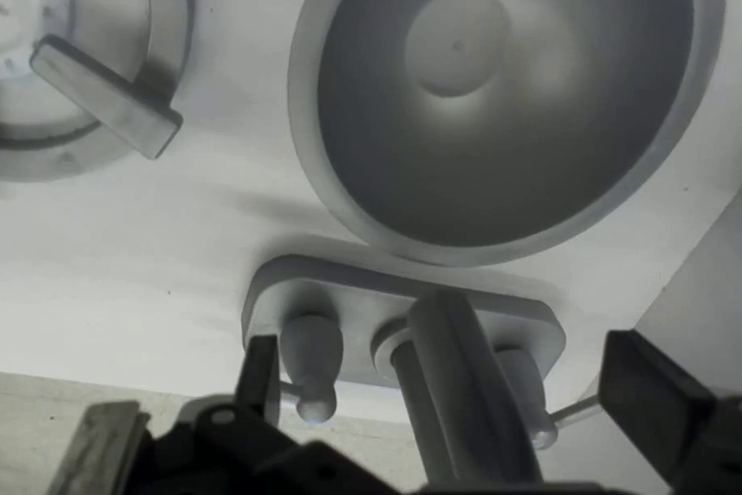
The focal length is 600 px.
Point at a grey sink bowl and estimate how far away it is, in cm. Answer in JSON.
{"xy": [489, 112], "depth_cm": 24.8}
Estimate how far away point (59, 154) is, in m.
0.23
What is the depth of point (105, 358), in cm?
30.1
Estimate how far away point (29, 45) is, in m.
0.20
